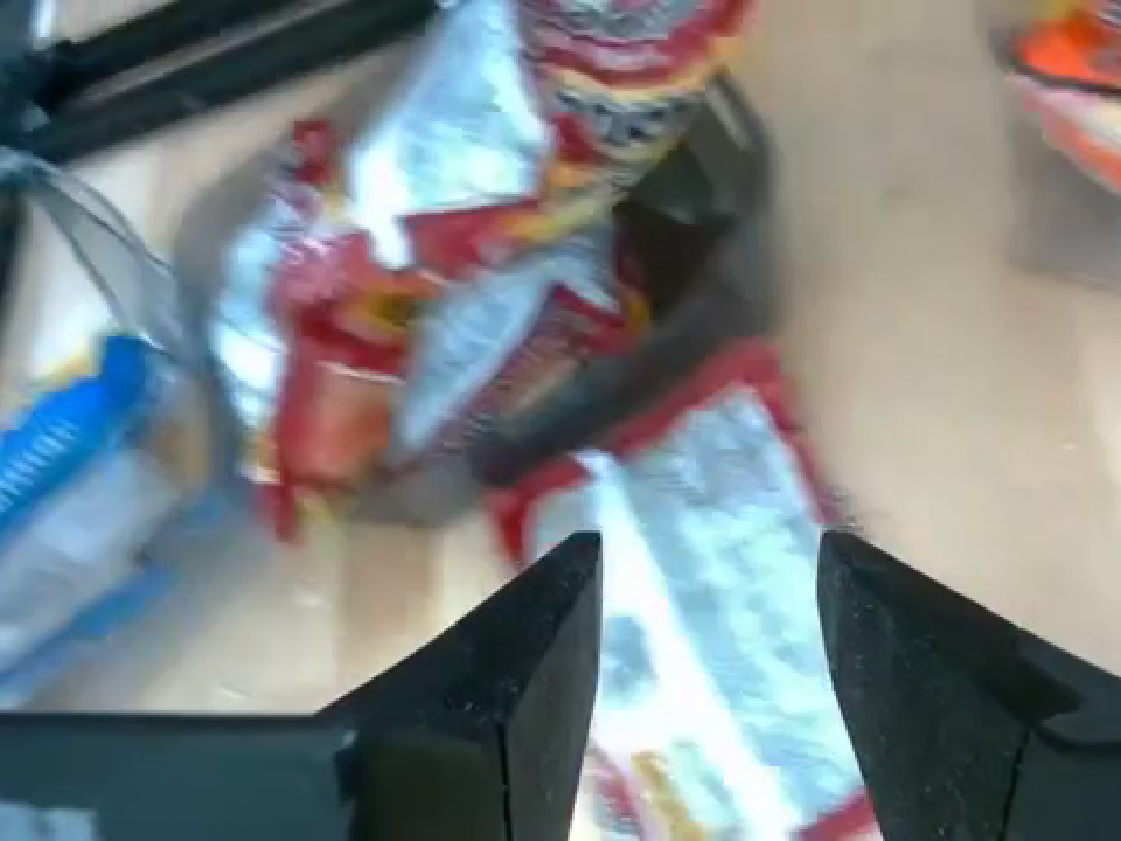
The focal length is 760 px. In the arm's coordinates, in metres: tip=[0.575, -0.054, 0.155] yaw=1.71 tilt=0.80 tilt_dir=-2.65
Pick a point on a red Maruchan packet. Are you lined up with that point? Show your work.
Red Maruchan packet: at (720, 755)
Where the gripper would land if lowered vertically: (828, 655)
Error right in the picture ≈ -0.029 m
Error up in the picture ≈ -0.029 m
Picture right, in the arm's axes = (cos(yaw), sin(yaw)) = (cos(1.71), sin(1.71)) = (-0.139, 0.990)
Picture up, in the arm's axes = (-sin(yaw), cos(yaw)) = (-0.990, -0.139)
Move = error right × picture right + error up × picture up = -0.029 × (-0.139, 0.990) + (-0.029) × (-0.990, -0.139) = (0.033, -0.025) m
New position = tip + move = (0.575, -0.054) + (0.033, -0.025) = (0.608, -0.079) m
Length of the move = √(0.033² + (-0.025)²) = 0.041 m
Lined up (within 0.02 m)? 0.041 ≥ 0.02, so no
